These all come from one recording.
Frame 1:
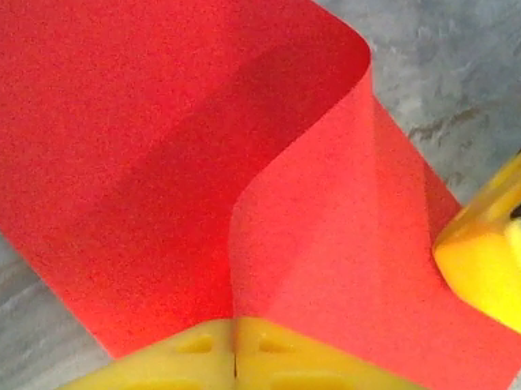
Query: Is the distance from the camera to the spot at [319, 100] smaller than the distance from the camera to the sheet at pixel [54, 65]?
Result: no
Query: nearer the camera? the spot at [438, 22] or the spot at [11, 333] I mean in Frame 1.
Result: The closer one is the spot at [11, 333].
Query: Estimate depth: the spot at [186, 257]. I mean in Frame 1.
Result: It's about 0.126 m away.
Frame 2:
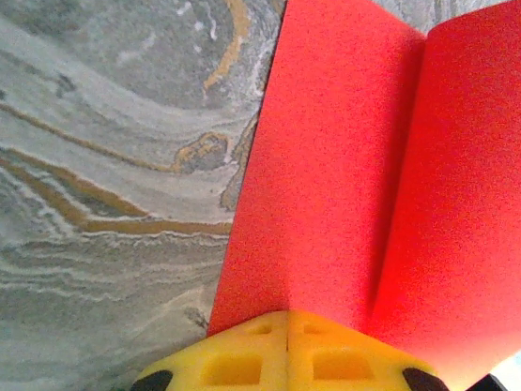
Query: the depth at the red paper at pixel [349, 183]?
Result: The red paper at pixel [349, 183] sits about 0.085 m away.
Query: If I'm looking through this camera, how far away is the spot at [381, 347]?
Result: Somewhere near 0.069 m.
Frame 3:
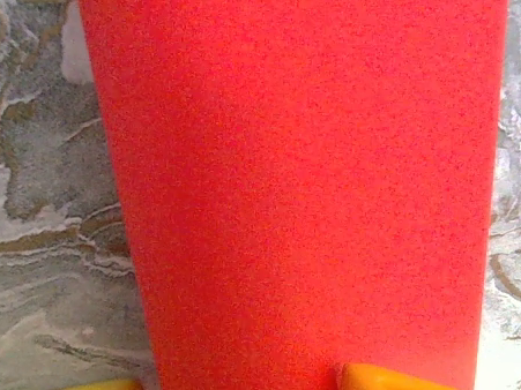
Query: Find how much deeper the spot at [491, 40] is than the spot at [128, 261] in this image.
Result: Roughly 0.023 m farther from the camera.
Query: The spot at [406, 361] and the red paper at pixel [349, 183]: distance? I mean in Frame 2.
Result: Just about 0.039 m.
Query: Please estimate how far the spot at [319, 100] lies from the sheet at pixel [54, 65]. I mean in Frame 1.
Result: Around 0.069 m, point to point.
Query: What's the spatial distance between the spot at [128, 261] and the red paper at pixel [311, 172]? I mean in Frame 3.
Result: That's roughly 0.037 m.
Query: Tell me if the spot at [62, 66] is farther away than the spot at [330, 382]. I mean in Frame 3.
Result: no
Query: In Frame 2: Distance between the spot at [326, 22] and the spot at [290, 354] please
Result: Roughly 0.061 m.
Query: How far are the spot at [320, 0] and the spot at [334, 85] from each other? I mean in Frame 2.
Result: My estimate is 0.016 m.
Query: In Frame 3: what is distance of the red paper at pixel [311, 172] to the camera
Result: 0.087 m.
